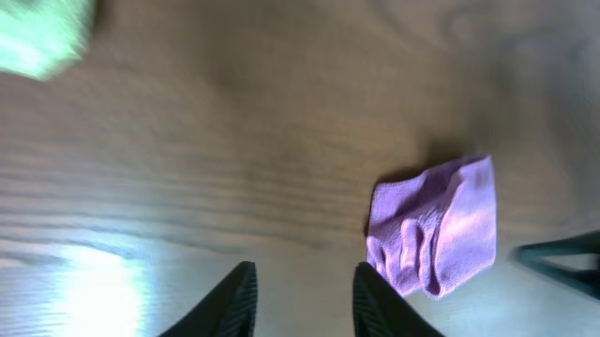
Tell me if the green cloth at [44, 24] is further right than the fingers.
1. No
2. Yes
1
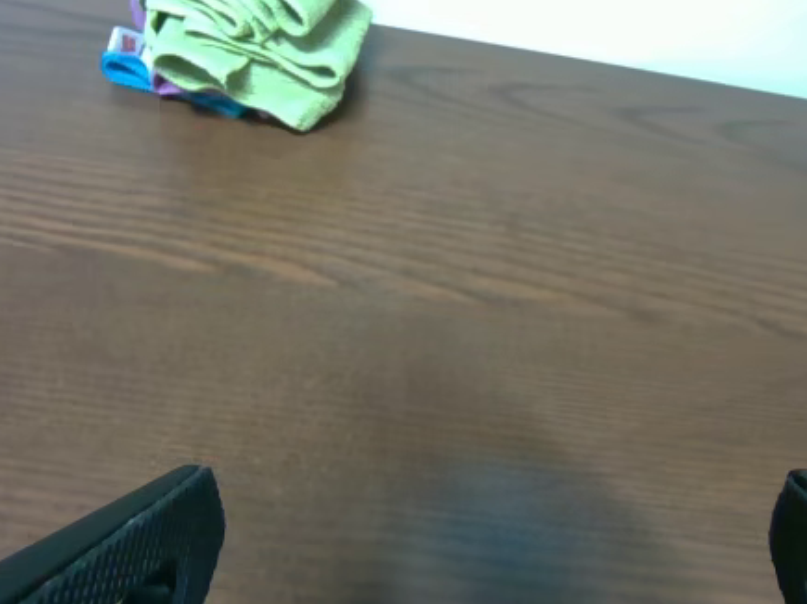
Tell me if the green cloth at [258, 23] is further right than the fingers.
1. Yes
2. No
2
